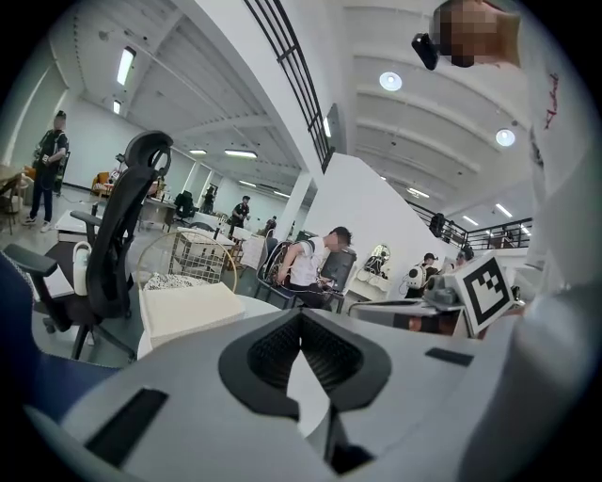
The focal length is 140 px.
Query: The point at x=243, y=283 is it farther from camera than the point at x=264, y=253?
(a) Yes
(b) No
Result: a
Query: Given 5 ft, is the point at x=415, y=249 nearer the camera than that?
(a) Yes
(b) No
Result: b
Query: hey which is further back, the point at x=171, y=268 or the point at x=400, y=141
(a) the point at x=171, y=268
(b) the point at x=400, y=141
Result: b
Query: Can you tell if the point at x=233, y=144 is more than 21 ft away from the camera?
(a) No
(b) Yes
Result: a
